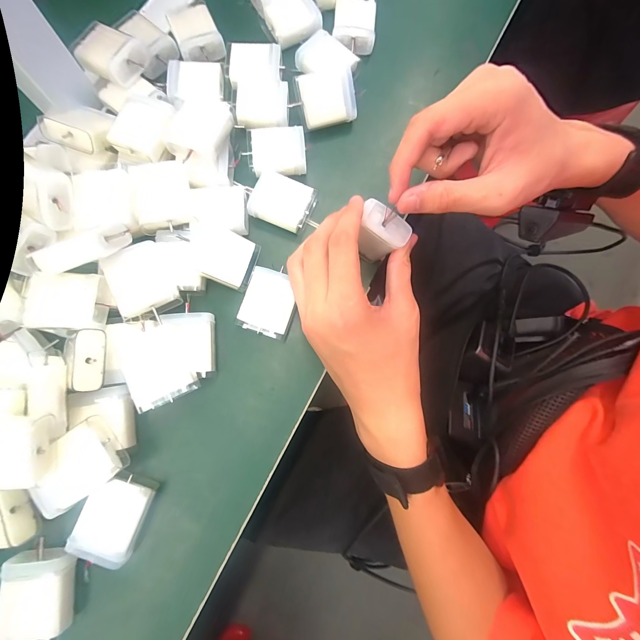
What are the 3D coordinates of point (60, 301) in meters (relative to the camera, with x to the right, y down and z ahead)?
(-0.186, -0.013, 0.221)

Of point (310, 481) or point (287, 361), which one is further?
point (310, 481)

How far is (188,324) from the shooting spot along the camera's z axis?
0.238 metres

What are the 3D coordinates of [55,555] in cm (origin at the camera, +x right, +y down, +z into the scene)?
(-18.4, 16.4, 21.5)

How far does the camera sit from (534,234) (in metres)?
0.272

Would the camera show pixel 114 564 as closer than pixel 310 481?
Yes

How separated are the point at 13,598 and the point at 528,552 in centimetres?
36.1

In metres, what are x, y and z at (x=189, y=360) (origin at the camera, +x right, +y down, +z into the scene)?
(-0.098, 0.031, 0.232)

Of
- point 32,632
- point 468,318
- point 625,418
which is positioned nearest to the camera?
point 32,632

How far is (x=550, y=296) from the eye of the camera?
0.427 metres

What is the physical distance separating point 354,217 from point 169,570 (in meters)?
0.283

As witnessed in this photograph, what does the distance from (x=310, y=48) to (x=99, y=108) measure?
206 mm

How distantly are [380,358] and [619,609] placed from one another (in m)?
0.215

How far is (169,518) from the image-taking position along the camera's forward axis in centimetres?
22.9

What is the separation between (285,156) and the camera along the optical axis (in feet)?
0.894

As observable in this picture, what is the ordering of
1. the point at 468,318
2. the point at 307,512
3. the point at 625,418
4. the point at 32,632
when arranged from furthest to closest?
the point at 468,318 → the point at 307,512 → the point at 625,418 → the point at 32,632

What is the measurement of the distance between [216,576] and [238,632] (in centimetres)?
86.7

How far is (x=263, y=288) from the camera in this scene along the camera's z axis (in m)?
0.247

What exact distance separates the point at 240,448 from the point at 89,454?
0.101 m

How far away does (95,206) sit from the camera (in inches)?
9.37

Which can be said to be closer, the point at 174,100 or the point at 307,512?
the point at 174,100

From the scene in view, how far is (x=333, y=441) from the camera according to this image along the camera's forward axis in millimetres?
416

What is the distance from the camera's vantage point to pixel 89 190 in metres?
0.238
